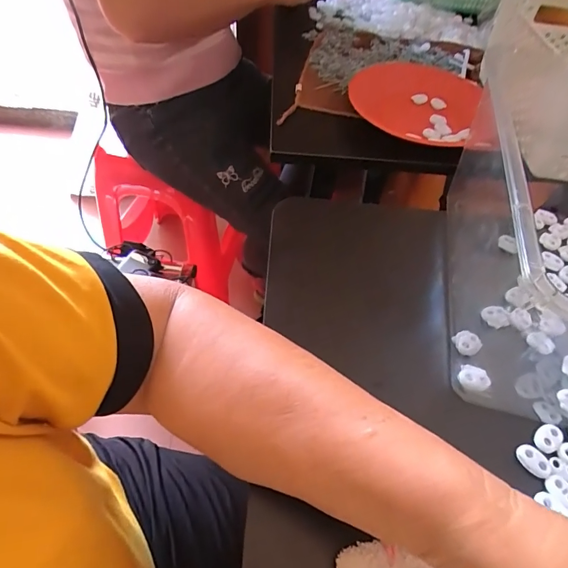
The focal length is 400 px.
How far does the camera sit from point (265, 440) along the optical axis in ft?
0.698

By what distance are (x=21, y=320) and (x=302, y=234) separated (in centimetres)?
27.3

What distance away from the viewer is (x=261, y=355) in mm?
235

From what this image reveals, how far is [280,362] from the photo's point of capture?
232 millimetres

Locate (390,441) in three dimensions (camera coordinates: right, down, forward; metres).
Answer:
(0.050, 0.075, 0.189)

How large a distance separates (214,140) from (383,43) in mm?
371

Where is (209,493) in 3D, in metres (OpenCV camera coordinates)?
(-0.076, 0.216, 0.411)

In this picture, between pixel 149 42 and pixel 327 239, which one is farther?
pixel 149 42

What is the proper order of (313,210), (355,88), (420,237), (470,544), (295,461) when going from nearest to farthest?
1. (470,544)
2. (295,461)
3. (313,210)
4. (420,237)
5. (355,88)

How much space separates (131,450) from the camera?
42.6 cm

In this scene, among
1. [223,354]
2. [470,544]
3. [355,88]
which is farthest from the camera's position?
[355,88]

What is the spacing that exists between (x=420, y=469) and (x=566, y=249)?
0.340 metres

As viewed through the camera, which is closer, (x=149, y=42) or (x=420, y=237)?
(x=420, y=237)

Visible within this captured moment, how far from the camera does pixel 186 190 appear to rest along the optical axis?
2.644 ft

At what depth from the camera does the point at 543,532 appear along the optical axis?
0.153m

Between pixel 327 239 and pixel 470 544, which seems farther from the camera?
pixel 327 239

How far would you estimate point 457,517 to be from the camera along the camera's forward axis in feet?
0.533

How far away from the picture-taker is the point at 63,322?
20.0 cm

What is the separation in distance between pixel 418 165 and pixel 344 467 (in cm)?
40.1

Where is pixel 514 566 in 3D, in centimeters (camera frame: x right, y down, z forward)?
(8.6, 10.5, 14.8)

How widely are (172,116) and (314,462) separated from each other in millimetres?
751

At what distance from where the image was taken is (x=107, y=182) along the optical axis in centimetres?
99.3

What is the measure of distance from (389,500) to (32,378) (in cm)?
17.6
